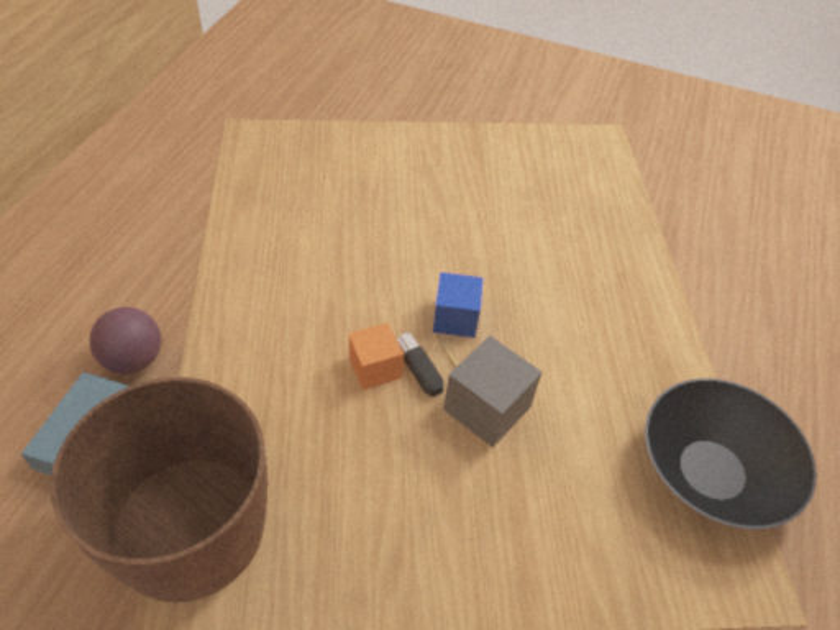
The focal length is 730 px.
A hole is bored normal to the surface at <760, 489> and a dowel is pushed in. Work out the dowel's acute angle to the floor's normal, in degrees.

40°

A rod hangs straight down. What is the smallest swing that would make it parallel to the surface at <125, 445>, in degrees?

6°

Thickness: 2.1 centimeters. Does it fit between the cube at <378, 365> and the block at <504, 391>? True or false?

true

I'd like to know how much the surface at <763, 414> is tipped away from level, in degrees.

47°

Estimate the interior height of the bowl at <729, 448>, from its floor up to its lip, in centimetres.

2.9 centimeters

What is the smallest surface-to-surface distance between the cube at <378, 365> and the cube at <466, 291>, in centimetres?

3.7 centimeters

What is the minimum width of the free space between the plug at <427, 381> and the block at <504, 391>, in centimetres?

0.8 centimeters

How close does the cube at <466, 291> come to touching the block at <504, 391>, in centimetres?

3.1 centimeters

